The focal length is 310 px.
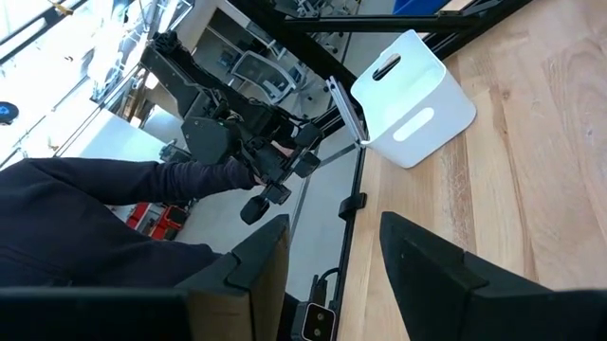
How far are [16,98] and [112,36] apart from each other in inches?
54.81

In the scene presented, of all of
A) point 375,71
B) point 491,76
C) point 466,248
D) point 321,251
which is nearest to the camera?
point 466,248

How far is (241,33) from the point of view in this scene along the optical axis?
4.389 meters

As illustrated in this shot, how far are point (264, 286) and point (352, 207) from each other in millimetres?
431

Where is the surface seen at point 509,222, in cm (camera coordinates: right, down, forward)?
(19.3, 4.7, 28.6)

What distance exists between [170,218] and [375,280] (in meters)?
4.447

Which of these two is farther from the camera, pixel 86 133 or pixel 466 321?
pixel 86 133

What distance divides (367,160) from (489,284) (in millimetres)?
489

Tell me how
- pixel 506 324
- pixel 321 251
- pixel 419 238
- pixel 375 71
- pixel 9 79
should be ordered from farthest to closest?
pixel 9 79
pixel 321 251
pixel 375 71
pixel 419 238
pixel 506 324

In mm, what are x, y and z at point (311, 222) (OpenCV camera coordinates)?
(51, 366, 2274)

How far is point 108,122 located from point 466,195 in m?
5.030

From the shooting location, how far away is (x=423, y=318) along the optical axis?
7.6cm

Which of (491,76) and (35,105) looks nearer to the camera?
(491,76)

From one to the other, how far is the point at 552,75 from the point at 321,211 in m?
1.971

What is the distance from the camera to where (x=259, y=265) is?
67 mm

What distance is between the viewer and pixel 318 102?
3361 millimetres

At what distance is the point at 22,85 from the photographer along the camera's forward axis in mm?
3451

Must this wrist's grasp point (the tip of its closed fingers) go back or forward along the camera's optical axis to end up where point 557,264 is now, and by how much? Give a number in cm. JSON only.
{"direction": "forward", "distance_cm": 13.1}

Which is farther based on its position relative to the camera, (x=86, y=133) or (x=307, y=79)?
(x=86, y=133)

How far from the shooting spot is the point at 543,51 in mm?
355

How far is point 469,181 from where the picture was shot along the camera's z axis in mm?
345

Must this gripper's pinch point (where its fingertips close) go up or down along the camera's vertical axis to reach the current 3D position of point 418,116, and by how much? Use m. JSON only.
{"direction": "up", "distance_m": 0.087}

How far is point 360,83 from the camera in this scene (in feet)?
1.784

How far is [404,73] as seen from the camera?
50.7cm

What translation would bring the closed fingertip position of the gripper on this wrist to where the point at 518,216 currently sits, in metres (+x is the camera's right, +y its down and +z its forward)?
(0.188, 0.022, 0.174)

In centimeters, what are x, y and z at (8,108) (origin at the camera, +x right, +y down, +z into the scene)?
(-334.1, -72.5, 343.1)

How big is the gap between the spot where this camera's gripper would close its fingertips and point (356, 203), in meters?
0.384
